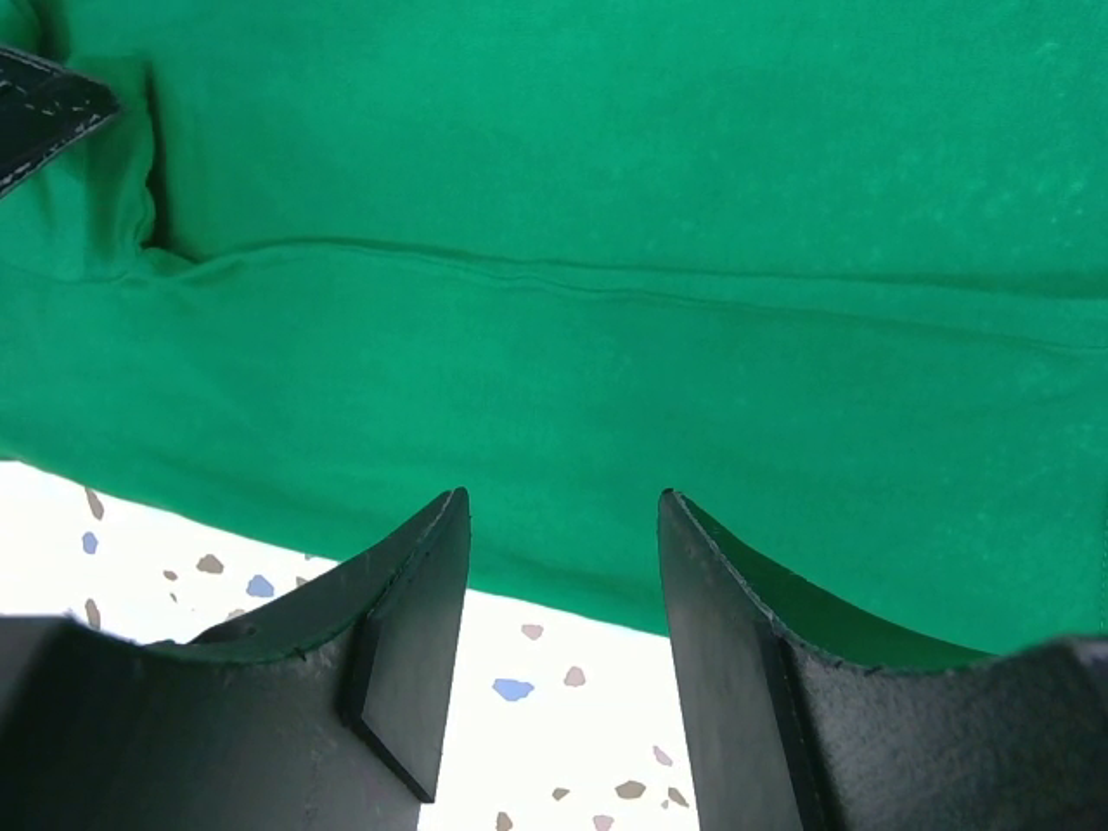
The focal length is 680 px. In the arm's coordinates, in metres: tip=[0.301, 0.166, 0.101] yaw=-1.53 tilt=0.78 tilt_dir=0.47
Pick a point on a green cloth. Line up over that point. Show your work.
Green cloth: at (563, 258)
Going straight down, the gripper lands at: (664, 436)
Offset right in the picture: about -0.035 m
Offset up in the picture: about 0.058 m
Picture right, in the arm's axes = (cos(yaw), sin(yaw)) = (cos(-1.53), sin(-1.53)) = (0.041, -0.999)
Picture up, in the arm's axes = (-sin(yaw), cos(yaw)) = (0.999, 0.041)
Move = offset right * picture right + offset up * picture up = -0.035 * (0.041, -0.999) + 0.058 * (0.999, 0.041) = (0.057, 0.037) m
Goal = tip + move = (0.301, 0.166) + (0.057, 0.037) = (0.358, 0.203) m
Distance to move = sqrt(0.057^2 + 0.037^2) = 0.068 m
Lined up to begin with (within 0.02 m)? 0.068 >= 0.02, so no
